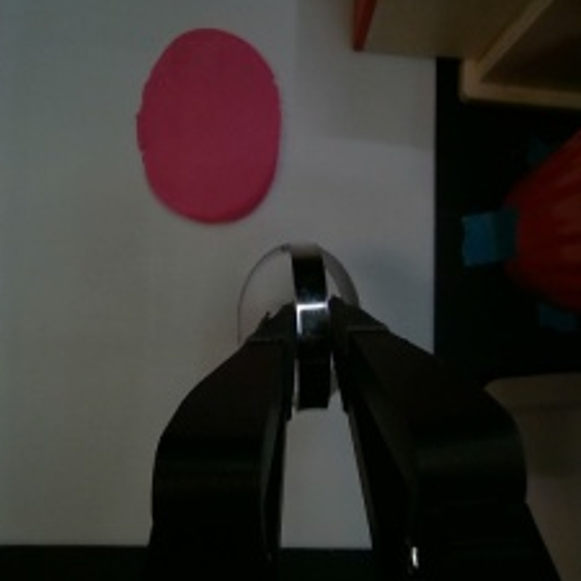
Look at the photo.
Camera-to-pink dough at pixel <215, 122> range? (in metres) Round it.

0.24 m

depth of the white cutting board at pixel <65, 334>
(in metres) Round it.

0.24 m

Along the viewing direction, how far away is the point at <52, 166>? (in metres) Round it.

0.24 m

